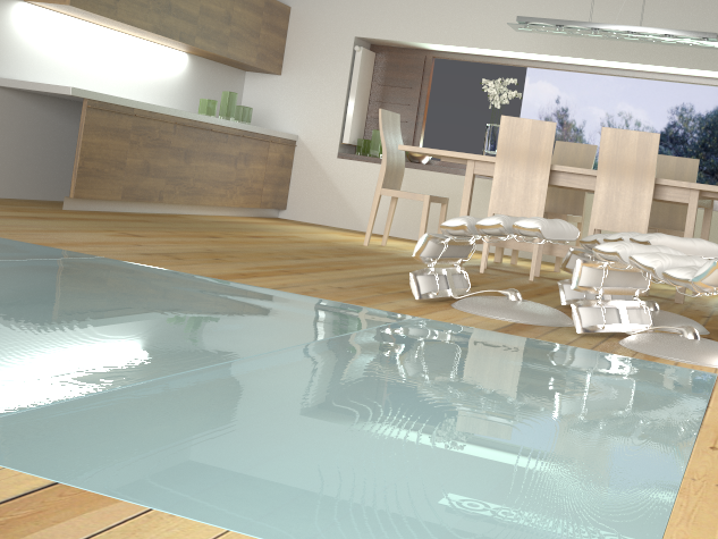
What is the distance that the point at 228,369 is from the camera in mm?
2445

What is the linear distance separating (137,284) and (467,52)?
241 inches

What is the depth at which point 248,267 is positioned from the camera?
15.8 feet

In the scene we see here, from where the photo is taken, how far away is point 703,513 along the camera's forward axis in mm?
1768

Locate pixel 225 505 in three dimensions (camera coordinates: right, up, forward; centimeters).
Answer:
(-19, -34, 150)

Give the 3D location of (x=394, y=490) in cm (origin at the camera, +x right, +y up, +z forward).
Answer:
(6, -36, 167)

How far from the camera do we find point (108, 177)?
23.1ft

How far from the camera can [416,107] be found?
9.44m

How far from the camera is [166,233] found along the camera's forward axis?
607cm

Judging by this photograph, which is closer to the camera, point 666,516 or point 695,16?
point 666,516

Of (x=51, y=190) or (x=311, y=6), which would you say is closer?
(x=51, y=190)

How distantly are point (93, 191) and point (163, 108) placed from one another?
917 mm

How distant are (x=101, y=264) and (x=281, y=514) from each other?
110 inches

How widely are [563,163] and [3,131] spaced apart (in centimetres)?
415

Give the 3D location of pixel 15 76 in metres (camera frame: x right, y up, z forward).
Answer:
(-2.33, 1.31, 6.93)

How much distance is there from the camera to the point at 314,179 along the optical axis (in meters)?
9.46

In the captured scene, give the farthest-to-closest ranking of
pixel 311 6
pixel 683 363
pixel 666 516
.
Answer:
pixel 311 6
pixel 683 363
pixel 666 516

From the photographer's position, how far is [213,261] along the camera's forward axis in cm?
484

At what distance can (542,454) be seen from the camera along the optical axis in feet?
6.66

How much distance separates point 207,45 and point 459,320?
5.11 metres

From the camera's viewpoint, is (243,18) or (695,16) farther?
(243,18)

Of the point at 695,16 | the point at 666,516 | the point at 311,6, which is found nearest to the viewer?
the point at 666,516

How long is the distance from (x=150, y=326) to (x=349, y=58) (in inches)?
267
